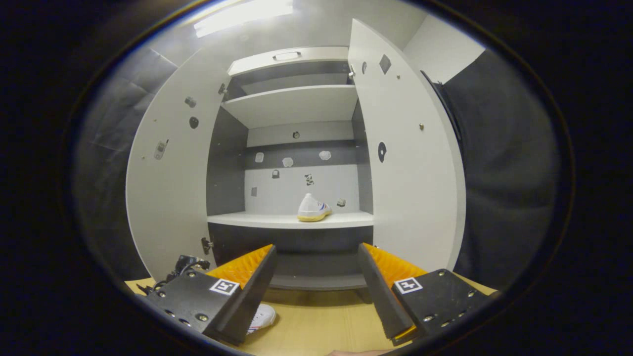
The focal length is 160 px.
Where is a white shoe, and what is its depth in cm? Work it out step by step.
Location: (315, 209)
Opposite edges: (300, 204), (323, 218)
Apparent size = sqrt((323 - 300)**2 + (218 - 204)**2) = 27 px
Actual size ~ 6.8 cm
Distance = focal length * actual size / apparent size = 160 * 6.8 / 27 = 40.3 cm
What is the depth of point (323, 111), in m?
0.590
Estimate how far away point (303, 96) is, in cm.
47.9
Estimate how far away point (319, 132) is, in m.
0.672
